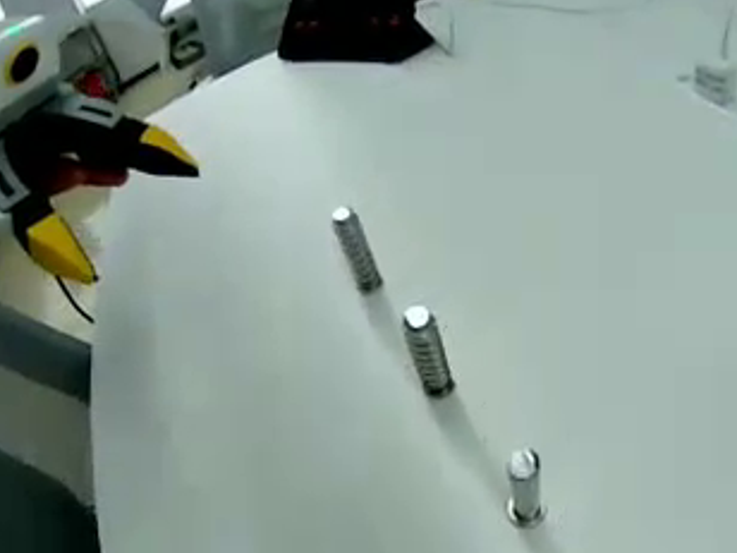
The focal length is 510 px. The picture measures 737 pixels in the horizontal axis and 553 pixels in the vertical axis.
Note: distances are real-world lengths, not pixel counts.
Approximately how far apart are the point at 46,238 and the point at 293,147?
282 millimetres

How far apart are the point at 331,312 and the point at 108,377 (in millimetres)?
180

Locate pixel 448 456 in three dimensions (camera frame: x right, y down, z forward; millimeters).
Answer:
(36, 84, 223)

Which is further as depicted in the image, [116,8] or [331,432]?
[116,8]

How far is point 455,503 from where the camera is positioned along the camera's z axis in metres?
0.206

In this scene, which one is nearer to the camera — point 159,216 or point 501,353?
point 501,353

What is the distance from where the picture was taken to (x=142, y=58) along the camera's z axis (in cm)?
381.8

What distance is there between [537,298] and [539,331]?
2.4 cm

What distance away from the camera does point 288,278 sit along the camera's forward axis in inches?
13.46

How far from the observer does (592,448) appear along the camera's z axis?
20.4 centimetres

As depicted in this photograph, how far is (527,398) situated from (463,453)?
4.2cm

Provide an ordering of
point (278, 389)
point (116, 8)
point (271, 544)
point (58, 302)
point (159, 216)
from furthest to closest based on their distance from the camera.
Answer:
point (116, 8), point (58, 302), point (159, 216), point (278, 389), point (271, 544)

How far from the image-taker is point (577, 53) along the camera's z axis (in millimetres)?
481

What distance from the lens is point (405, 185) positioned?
378 mm

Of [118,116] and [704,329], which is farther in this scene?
[118,116]

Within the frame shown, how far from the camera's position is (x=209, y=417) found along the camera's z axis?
28.1cm

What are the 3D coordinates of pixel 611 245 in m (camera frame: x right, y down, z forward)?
(0.147, -0.022, 0.283)

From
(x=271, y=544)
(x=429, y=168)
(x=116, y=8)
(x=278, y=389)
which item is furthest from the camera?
(x=116, y=8)

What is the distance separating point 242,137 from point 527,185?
32.4 centimetres

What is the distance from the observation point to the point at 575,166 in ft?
1.130

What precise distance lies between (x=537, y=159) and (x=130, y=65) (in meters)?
4.491

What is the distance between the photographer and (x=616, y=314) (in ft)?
0.817

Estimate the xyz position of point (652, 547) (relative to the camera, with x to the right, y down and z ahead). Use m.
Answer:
(0.116, 0.112, 0.164)
